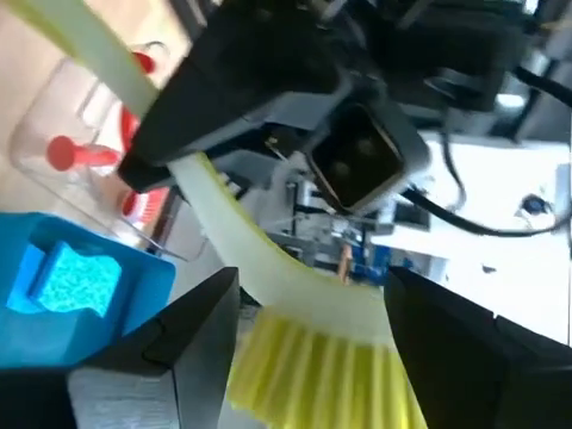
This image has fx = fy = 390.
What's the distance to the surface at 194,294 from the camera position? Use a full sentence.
The z-distance from the camera to the surface at 194,294 is 3.3 in.

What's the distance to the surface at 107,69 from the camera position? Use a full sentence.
The z-distance from the camera to the surface at 107,69 is 5.2 in.

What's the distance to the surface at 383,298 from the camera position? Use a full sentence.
The z-distance from the camera to the surface at 383,298 is 4.6 in.

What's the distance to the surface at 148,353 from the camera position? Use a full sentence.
The z-distance from the camera to the surface at 148,353 is 2.4 in.

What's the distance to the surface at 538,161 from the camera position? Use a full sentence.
The z-distance from the camera to the surface at 538,161 is 157.8 in.

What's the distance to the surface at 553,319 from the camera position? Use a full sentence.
The z-distance from the camera to the surface at 553,319 is 119.5 in.

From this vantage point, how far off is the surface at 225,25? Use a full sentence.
The surface at 225,25 has a depth from the camera of 5.4 in.

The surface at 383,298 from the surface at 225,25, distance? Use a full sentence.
The direct distance between the surface at 383,298 and the surface at 225,25 works out to 4.2 in.

